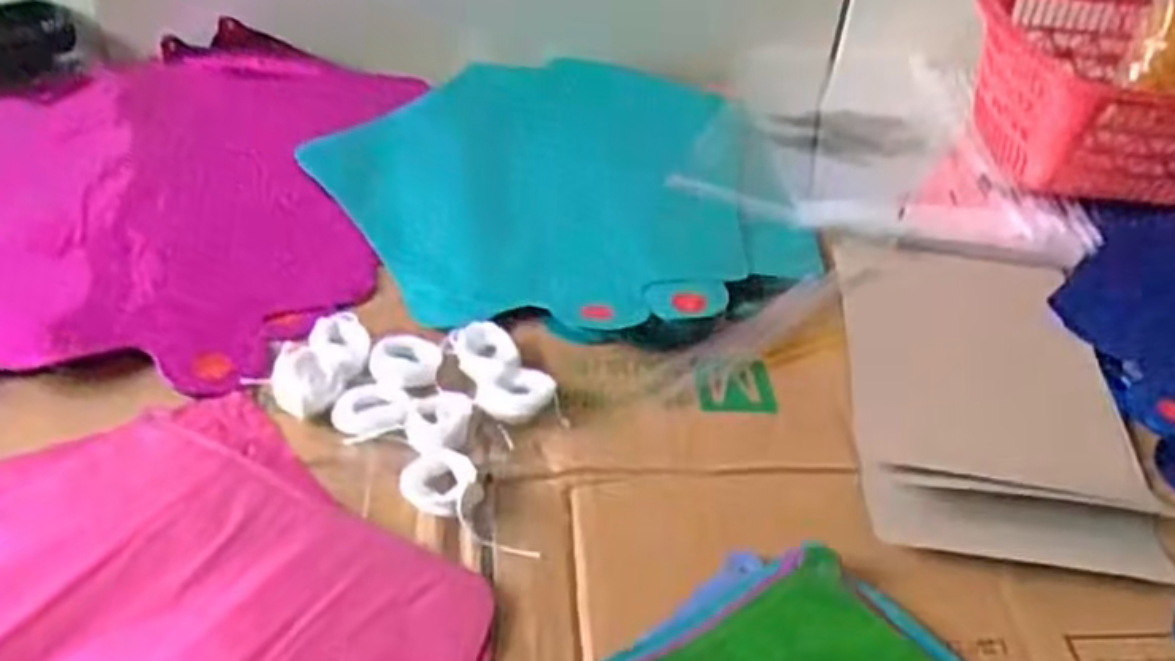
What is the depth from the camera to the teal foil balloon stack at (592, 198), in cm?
54.7
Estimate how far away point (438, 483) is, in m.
0.38
